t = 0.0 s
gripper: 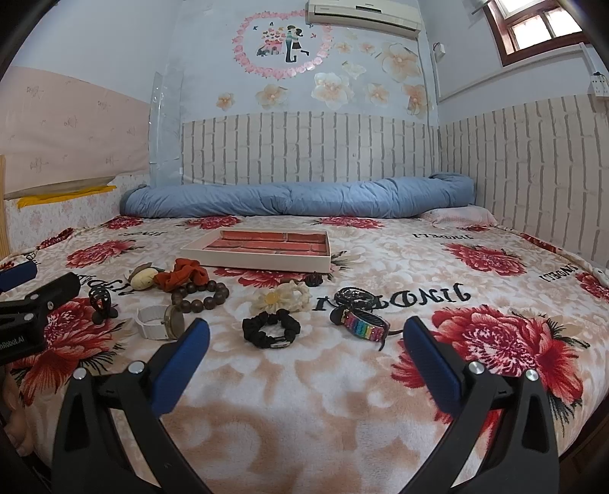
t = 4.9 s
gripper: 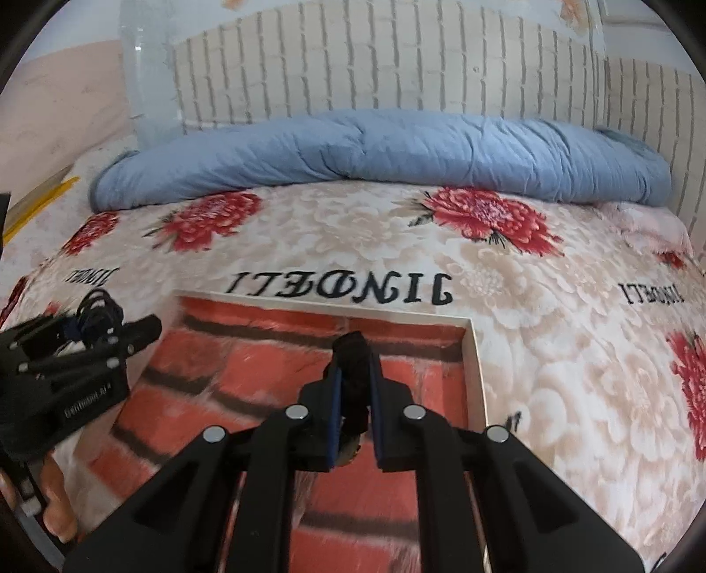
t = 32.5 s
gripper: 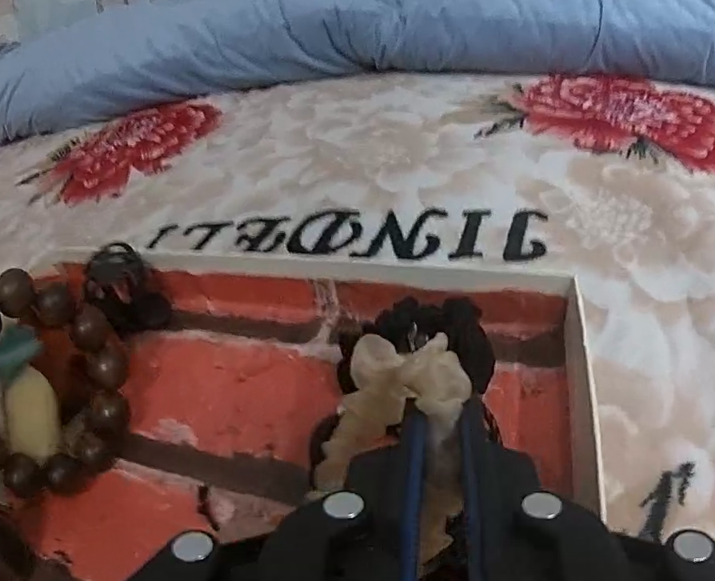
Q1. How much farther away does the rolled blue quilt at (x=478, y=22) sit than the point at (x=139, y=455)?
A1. Compared with the point at (x=139, y=455), the rolled blue quilt at (x=478, y=22) is farther from the lens by 12.0in.

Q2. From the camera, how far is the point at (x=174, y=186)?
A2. The range from the camera to the point at (x=174, y=186) is 16.2in.

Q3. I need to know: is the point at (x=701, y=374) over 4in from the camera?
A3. Yep

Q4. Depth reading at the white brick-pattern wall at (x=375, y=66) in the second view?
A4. The camera sees the white brick-pattern wall at (x=375, y=66) in the second view at a depth of 27.7in.

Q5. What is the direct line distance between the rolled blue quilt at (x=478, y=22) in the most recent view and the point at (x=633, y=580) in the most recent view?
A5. In the real scene, the rolled blue quilt at (x=478, y=22) in the most recent view and the point at (x=633, y=580) in the most recent view are separated by 22.7in, point to point.

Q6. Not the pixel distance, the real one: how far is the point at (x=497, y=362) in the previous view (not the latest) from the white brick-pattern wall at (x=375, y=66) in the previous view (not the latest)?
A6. The white brick-pattern wall at (x=375, y=66) in the previous view (not the latest) lies at a distance from the point at (x=497, y=362) in the previous view (not the latest) of about 38.0in.

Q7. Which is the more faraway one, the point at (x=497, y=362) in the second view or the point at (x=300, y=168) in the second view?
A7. Between the point at (x=497, y=362) in the second view and the point at (x=300, y=168) in the second view, the more distant from the lens is the point at (x=300, y=168) in the second view.

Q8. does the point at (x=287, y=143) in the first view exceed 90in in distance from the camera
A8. Nope

